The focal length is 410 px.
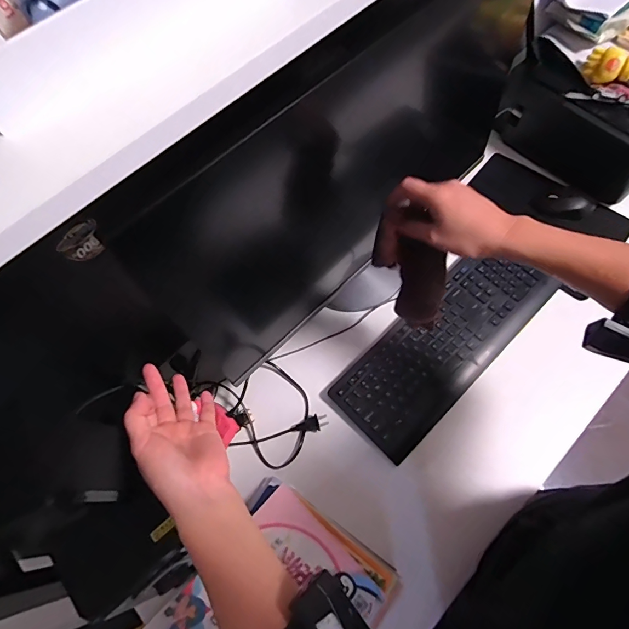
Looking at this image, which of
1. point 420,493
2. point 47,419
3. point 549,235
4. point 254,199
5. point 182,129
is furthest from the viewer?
point 254,199

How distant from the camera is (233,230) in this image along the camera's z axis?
2.287ft

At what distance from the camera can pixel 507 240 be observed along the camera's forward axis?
40.6 centimetres

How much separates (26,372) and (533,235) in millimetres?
606

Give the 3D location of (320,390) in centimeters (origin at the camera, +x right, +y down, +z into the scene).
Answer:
(0.9, 12.4, 67.2)

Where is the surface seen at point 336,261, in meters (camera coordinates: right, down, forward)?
(0.040, -0.098, 0.759)

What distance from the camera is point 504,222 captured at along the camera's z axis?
41.4 centimetres

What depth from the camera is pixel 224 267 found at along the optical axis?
70.9cm

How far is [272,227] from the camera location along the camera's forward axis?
28.10 inches

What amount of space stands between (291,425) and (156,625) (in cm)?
30.4

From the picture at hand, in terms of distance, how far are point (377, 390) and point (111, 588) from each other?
409 millimetres

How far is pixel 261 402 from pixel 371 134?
584mm

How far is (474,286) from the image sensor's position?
71.0cm

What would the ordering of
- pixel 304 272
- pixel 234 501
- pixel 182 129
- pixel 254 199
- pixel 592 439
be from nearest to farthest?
1. pixel 182 129
2. pixel 234 501
3. pixel 254 199
4. pixel 304 272
5. pixel 592 439

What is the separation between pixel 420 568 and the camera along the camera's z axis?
1.846 ft

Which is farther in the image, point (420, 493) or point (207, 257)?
point (207, 257)

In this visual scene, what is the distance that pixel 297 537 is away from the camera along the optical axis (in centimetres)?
53.0

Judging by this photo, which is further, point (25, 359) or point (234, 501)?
point (25, 359)

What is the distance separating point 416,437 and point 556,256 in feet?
1.129

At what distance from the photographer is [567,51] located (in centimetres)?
72.6

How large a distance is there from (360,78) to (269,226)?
369 millimetres

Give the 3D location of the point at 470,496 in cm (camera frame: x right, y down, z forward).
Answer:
(22.9, 26.6, 60.4)
